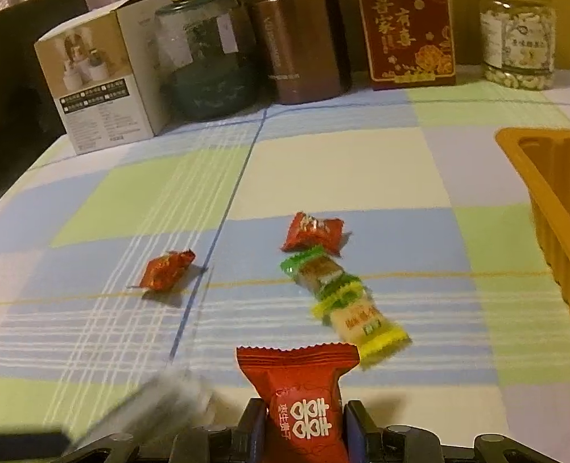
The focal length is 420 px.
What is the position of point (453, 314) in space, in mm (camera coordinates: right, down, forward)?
(88, 42, 208)

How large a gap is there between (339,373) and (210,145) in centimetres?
37.1

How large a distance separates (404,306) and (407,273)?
2.7cm

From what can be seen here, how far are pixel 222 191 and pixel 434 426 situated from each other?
26.9 centimetres

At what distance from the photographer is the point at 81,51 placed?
1.496ft

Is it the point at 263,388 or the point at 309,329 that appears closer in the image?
the point at 263,388

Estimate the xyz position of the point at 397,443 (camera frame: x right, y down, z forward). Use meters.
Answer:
(0.026, 0.049, 0.088)

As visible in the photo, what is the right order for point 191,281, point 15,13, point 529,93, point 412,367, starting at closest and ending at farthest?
1. point 412,367
2. point 191,281
3. point 529,93
4. point 15,13

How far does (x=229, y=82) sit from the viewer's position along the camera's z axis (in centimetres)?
50.1

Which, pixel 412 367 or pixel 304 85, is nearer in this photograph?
pixel 412 367

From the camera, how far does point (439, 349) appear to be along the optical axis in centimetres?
19.3

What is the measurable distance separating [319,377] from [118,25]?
0.47m

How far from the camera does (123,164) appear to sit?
478 mm

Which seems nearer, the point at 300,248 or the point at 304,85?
the point at 300,248

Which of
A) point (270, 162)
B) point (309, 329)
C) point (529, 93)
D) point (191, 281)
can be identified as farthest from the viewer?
point (529, 93)

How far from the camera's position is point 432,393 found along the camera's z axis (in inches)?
6.86

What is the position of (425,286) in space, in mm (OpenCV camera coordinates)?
(79, 30, 229)

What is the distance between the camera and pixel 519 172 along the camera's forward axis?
0.19 metres

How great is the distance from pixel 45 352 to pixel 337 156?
286 mm

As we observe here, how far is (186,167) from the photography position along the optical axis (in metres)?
0.43

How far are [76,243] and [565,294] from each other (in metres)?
0.38

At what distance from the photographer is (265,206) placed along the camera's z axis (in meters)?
0.34

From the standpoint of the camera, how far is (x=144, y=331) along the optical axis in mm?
249
